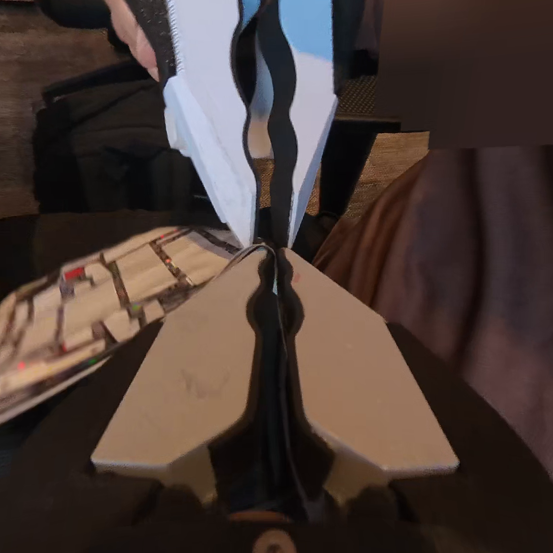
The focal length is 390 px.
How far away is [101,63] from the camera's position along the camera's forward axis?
1.213 metres

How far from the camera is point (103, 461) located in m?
0.064

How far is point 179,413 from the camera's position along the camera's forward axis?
0.072m

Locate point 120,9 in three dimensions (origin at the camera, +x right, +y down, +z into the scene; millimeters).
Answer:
(-59, -101, 151)

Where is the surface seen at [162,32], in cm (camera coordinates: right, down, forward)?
(-3.6, -7.6, 12.4)

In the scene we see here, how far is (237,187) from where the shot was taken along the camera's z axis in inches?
5.45

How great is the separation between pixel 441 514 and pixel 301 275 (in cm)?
6.9

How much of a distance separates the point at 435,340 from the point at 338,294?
0.100 meters

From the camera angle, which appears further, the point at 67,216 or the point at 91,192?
the point at 91,192

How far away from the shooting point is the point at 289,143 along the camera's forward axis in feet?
0.491

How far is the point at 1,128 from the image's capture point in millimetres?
1058

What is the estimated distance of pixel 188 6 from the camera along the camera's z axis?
0.419 ft

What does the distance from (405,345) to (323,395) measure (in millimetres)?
25

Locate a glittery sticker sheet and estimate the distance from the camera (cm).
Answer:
(97, 315), 14.6 cm

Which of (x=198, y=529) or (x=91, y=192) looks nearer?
(x=198, y=529)

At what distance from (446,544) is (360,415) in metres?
0.025

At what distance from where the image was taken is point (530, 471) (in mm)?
62
